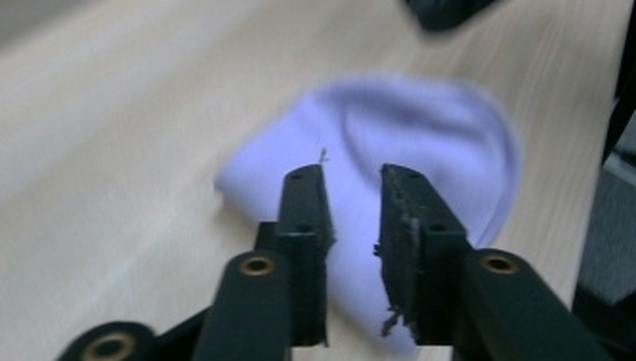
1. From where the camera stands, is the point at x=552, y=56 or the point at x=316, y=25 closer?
point at x=316, y=25
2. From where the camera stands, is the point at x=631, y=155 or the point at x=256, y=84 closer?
point at x=256, y=84
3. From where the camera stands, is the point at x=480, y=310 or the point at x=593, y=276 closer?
point at x=480, y=310
